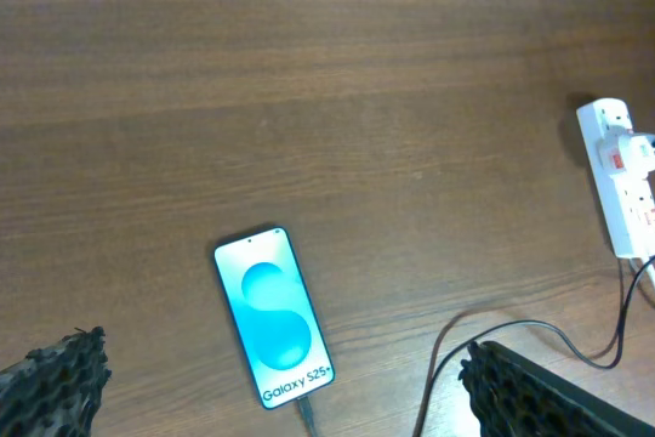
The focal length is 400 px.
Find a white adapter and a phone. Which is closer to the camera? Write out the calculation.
White adapter: pixel (625, 157), depth ≈ 46.4 cm
Phone: pixel (269, 301), depth ≈ 37.2 cm
Comparison: 37.2 < 46.4
Answer: phone
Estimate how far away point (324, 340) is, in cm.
38.7
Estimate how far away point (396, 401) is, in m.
0.398
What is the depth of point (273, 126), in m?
0.412
